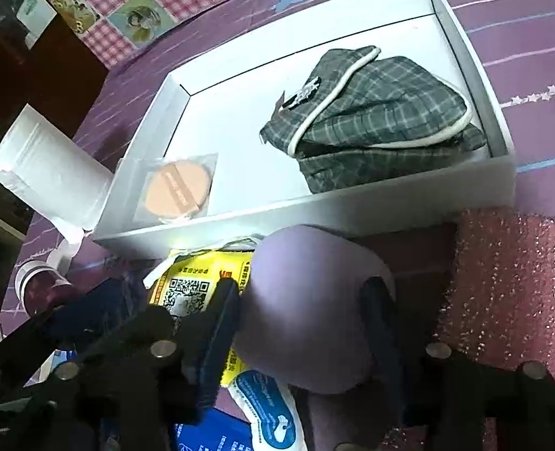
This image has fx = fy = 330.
extra camera distance the surface at (x=237, y=193) compared to the surface at (x=307, y=263) (millimetres): 100
camera depth of the surface at (x=153, y=299) (millimetres): 183
distance camera to the surface at (x=496, y=199) (millimetres): 116
camera-nearest of the surface at (x=421, y=85) and the surface at (x=537, y=14): surface at (x=421, y=85)
